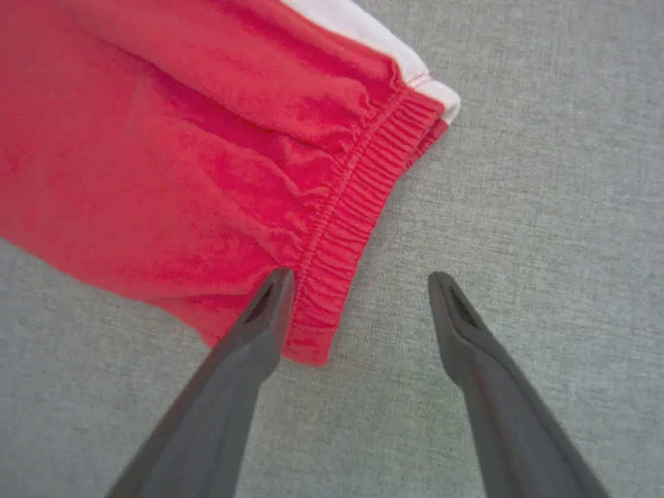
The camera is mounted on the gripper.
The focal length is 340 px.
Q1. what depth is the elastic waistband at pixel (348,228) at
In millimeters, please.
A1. around 123 millimeters

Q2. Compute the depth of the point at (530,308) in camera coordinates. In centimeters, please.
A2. around 11.7 centimeters

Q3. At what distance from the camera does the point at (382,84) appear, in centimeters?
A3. around 12.5 centimeters

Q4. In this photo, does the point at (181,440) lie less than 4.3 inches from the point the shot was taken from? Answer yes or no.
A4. yes

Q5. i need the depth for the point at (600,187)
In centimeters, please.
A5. around 11.9 centimeters

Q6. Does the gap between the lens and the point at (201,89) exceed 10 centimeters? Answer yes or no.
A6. yes

